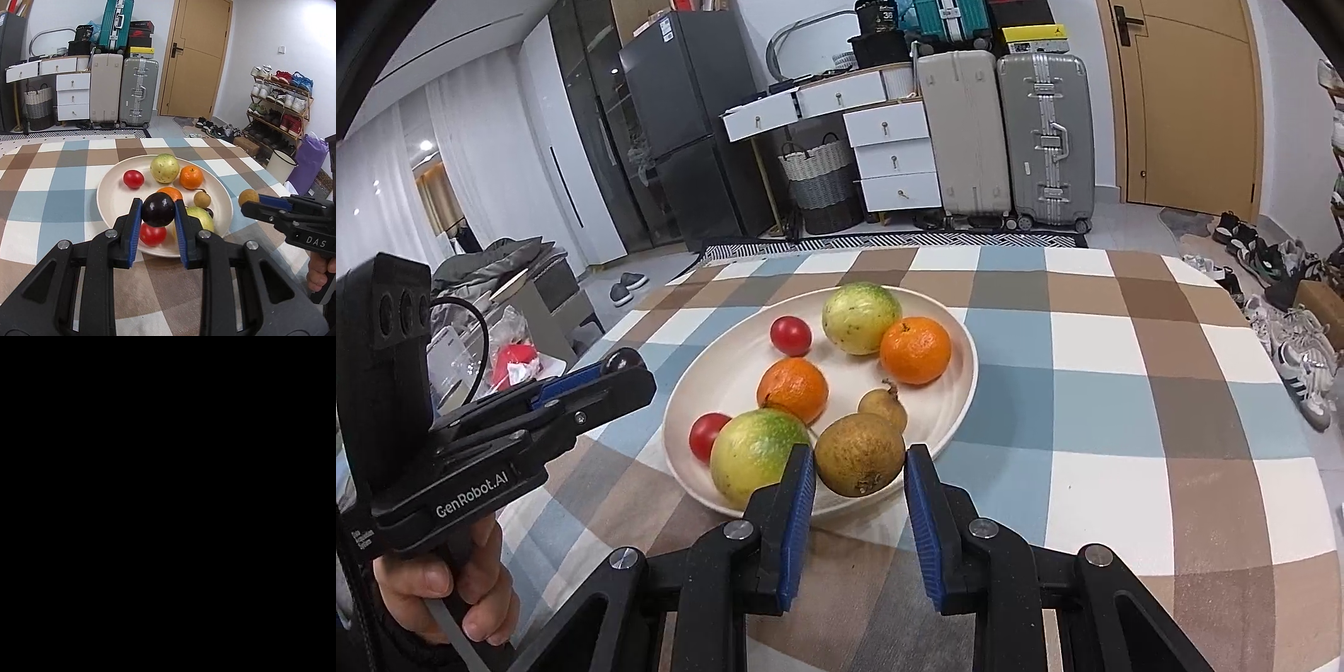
Give the 3D distance separating the white plate at x=110, y=196 and the brown fruit at x=248, y=197. Give it in m.

Somewhere around 0.184 meters.

How far away from the viewer does the white plate at x=110, y=196 sit? Give it in m.

0.217 meters.

From this vantage point, how far off is the dark purple round fruit at x=158, y=208? Give it in m.

The dark purple round fruit at x=158, y=208 sits about 0.108 meters away.

Which object has the greater depth, the surface at x=250, y=161 or the brown fruit at x=248, y=197?

The surface at x=250, y=161 lies farther out.

What's the depth of the surface at x=181, y=66 in this frame? Give it in m.

About 1.796 meters from the camera.

the surface at x=194, y=207 or the surface at x=277, y=110 nearer to camera

Closer: the surface at x=194, y=207

